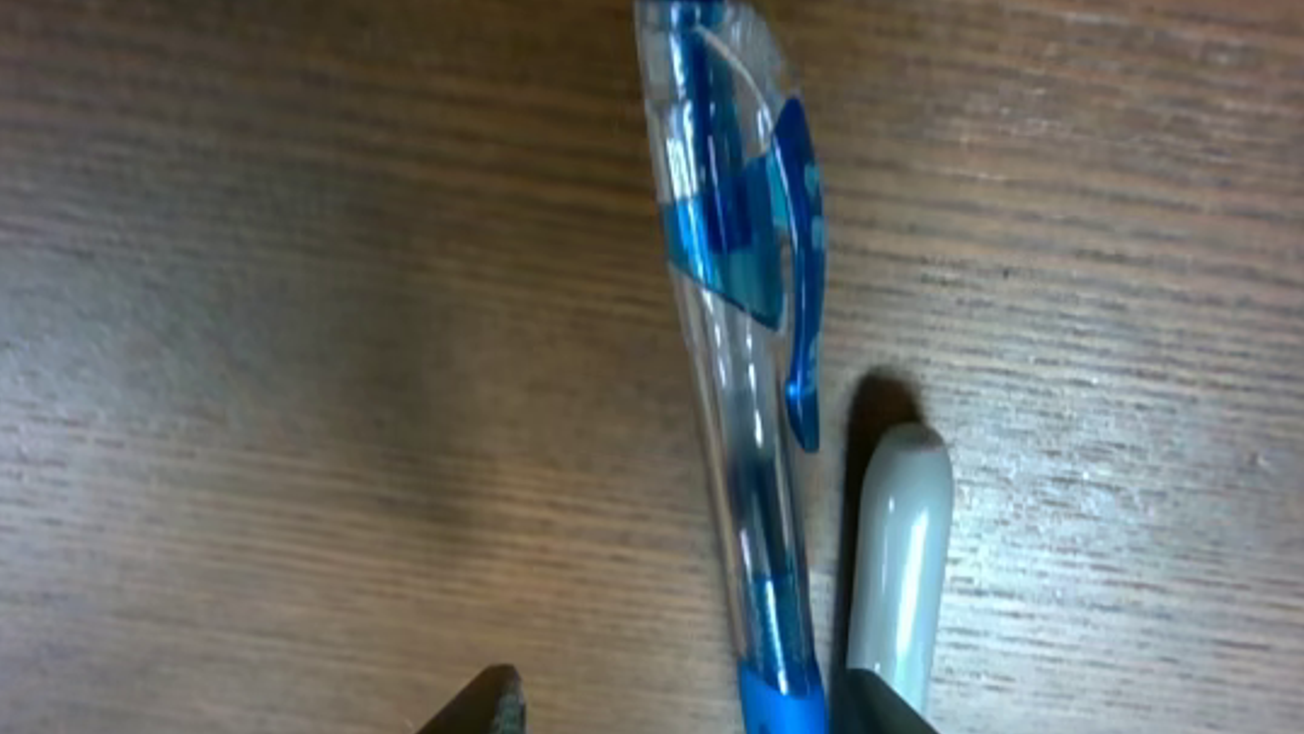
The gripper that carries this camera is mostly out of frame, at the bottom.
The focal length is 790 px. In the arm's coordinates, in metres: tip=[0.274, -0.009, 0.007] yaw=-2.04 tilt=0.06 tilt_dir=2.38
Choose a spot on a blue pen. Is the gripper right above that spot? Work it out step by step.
Blue pen: pixel (740, 197)
Spot straight below the gripper: (683, 601)
Gap right in the picture ≈ 0.005 m
Gap up in the picture ≈ 0.059 m
Picture right, in the arm's axes = (cos(yaw), sin(yaw)) = (cos(-2.04), sin(-2.04)) = (-0.452, -0.892)
Picture up, in the arm's axes = (-sin(yaw), cos(yaw)) = (0.892, -0.452)
Move = gap right * picture right + gap up * picture up = 0.005 * (-0.452, -0.892) + 0.059 * (0.892, -0.452) = (0.050, -0.031) m
Target = tip + move = (0.274, -0.009) + (0.050, -0.031) = (0.324, -0.040) m
Distance to move = sqrt(0.050^2 + (-0.031)^2) = 0.059 m
Lined up (within 0.02 m)? 0.059 >= 0.02, so no
